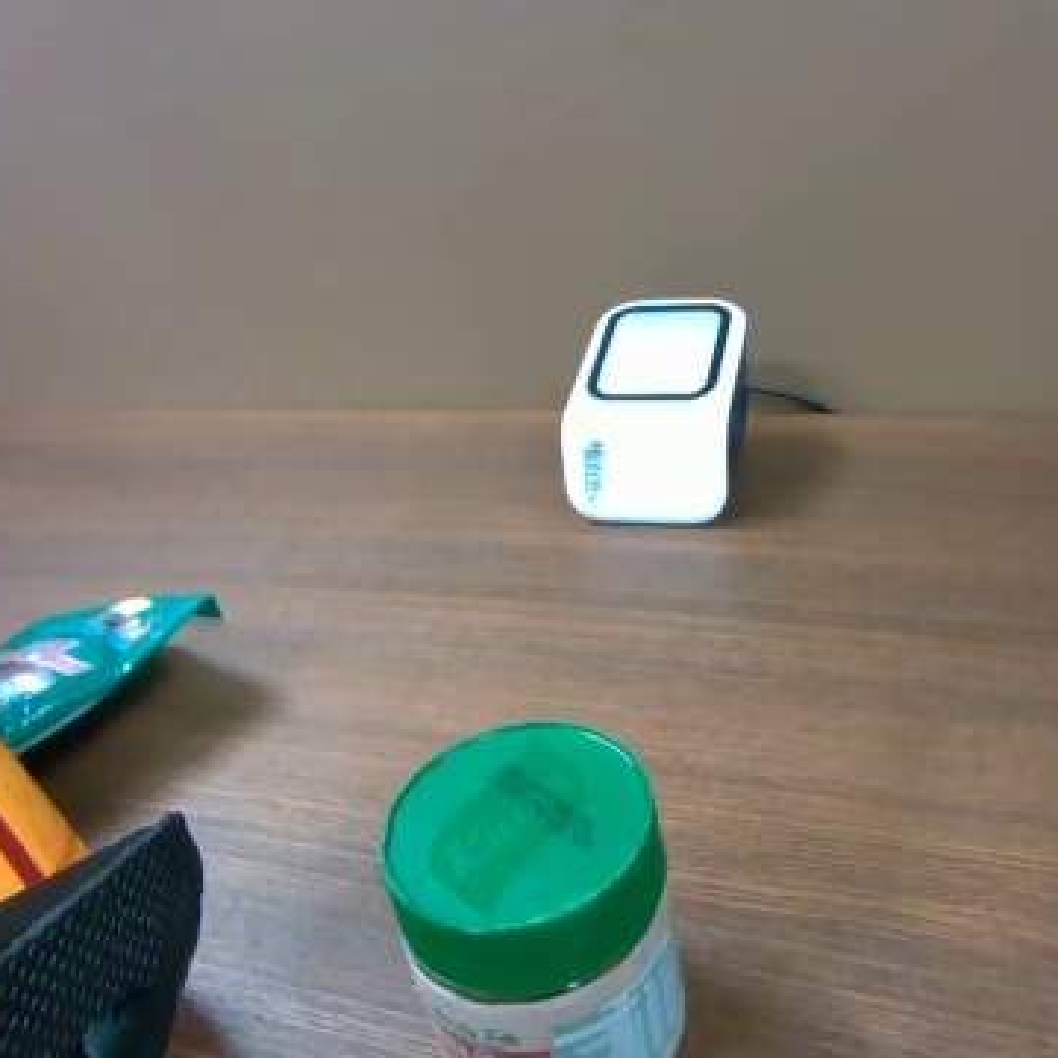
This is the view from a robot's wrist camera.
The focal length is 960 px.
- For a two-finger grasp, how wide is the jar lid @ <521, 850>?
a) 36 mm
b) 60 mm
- b)
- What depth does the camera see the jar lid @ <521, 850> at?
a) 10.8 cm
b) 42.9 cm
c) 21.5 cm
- c)
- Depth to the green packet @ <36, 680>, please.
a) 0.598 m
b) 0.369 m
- b)
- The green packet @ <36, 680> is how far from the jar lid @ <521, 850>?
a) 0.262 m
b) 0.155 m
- a)
